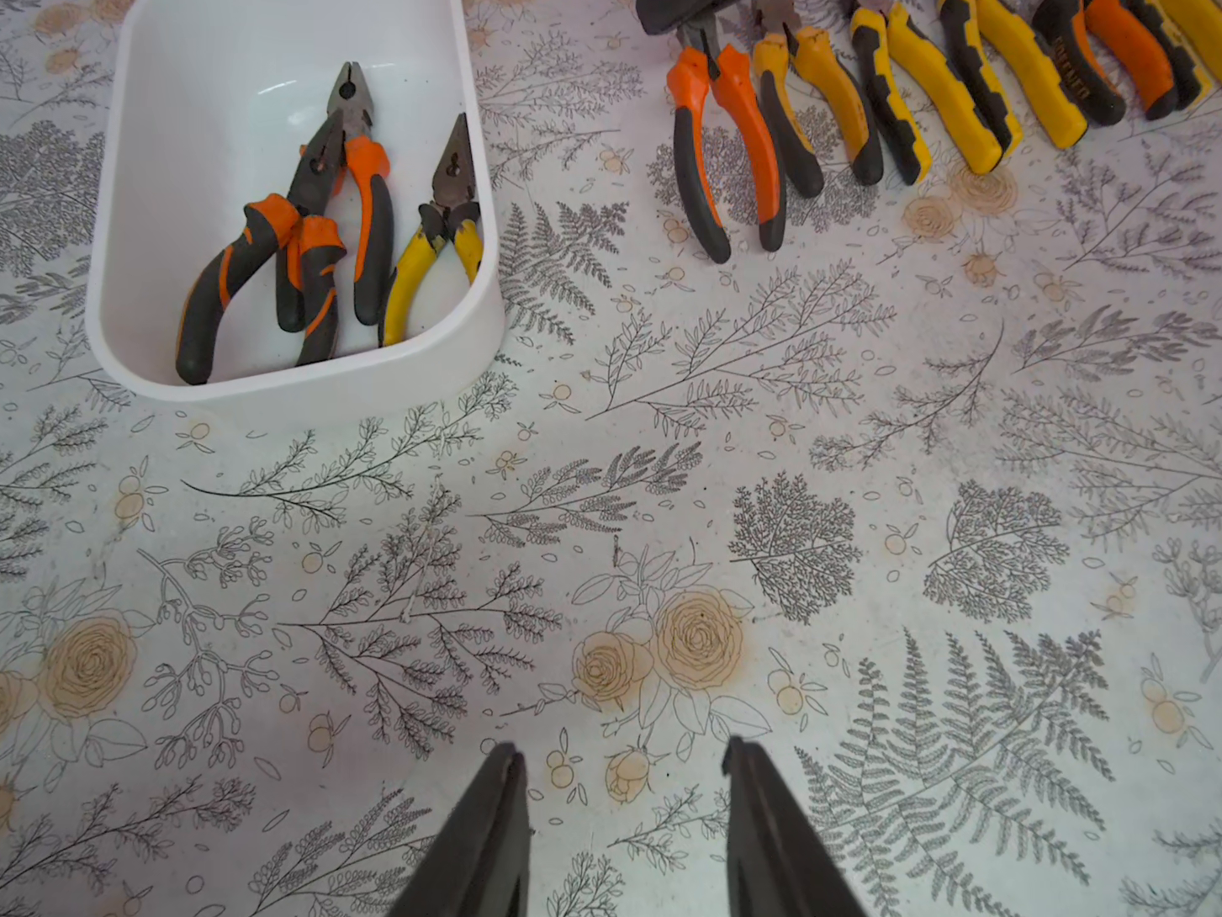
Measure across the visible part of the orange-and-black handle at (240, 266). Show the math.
True size ≈ 9.1 cm
Opposite edges: (176, 370), (285, 197)
Size in the image = √((285 - 176)² + (370 - 197)²) = 204 px
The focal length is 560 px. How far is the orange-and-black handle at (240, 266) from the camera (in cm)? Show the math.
Distance from the camera = focal length · true size / size in the image = 560 · 9.1 / 204 = 25.0 cm
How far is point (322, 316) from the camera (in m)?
0.27
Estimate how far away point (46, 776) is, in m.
0.22
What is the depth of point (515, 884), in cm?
8.6
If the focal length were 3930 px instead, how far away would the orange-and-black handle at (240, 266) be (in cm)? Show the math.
Distance from the camera = focal length · true size / size in the image = 3930 · 9.1 / 204 = 175.3 cm
